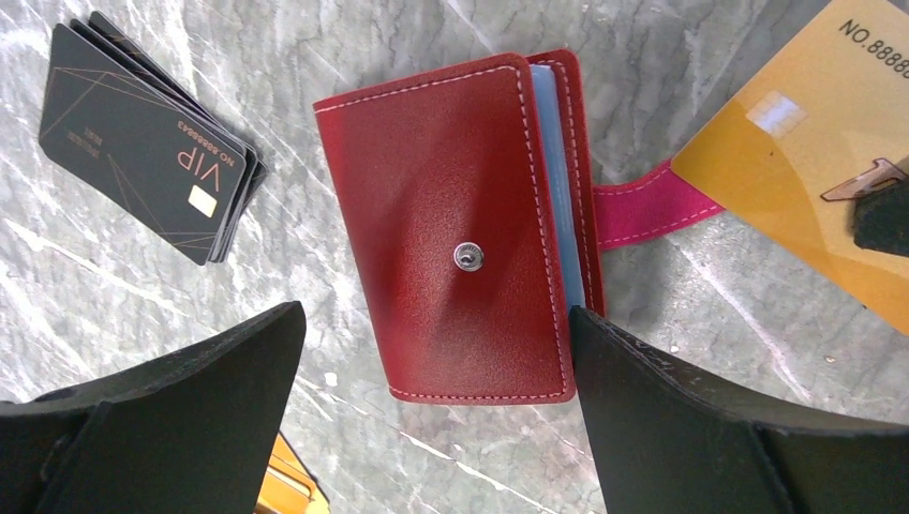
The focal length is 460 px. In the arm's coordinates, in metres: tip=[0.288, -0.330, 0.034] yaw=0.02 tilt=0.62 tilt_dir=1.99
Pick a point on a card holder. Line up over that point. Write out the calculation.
Card holder: pixel (450, 246)
Where the gripper would land: (434, 314)
Error right in the picture ≈ 0.006 m
Error up in the picture ≈ 0.024 m
Picture right, in the arm's axes = (cos(yaw), sin(yaw)) = (cos(0.02), sin(0.02)) = (1.000, 0.020)
Picture up, in the arm's axes = (-sin(yaw), cos(yaw)) = (-0.020, 1.000)
Move = error right × picture right + error up × picture up = 0.006 × (1.000, 0.020) + 0.024 × (-0.020, 1.000) = (0.006, 0.024) m
Target = tip + move = (0.288, -0.330) + (0.006, 0.024) = (0.294, -0.306) m
Length of the move = √(0.006² + 0.024²) = 0.025 m
Lined up before moving (within 0.02 m)? 0.025 ≥ 0.02, so no
